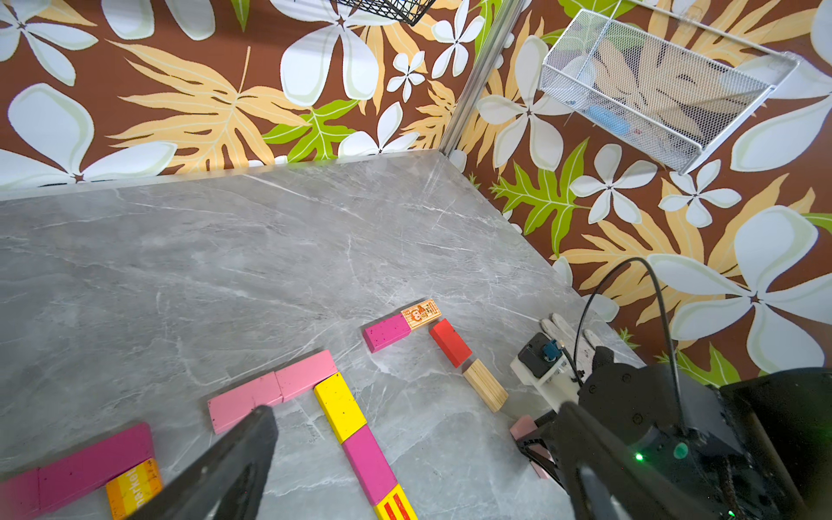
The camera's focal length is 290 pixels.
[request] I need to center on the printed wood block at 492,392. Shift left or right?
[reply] Right.
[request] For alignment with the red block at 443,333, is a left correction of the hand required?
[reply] No.
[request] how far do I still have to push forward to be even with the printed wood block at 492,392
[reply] 207 millimeters.
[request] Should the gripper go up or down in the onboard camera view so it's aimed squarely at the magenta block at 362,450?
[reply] Down.
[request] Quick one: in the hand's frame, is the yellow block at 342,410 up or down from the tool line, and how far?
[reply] Down by 189 millimeters.
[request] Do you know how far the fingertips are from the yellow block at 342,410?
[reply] 251 millimeters.
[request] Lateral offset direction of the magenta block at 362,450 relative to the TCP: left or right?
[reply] Left.
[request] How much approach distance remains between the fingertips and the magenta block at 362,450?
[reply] 118 millimeters.
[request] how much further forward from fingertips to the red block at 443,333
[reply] 265 millimeters.
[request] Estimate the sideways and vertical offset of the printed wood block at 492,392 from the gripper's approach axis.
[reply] Right by 104 millimeters, then down by 238 millimeters.
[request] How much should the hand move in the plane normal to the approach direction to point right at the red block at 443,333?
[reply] Right by 42 millimeters, then down by 192 millimeters.
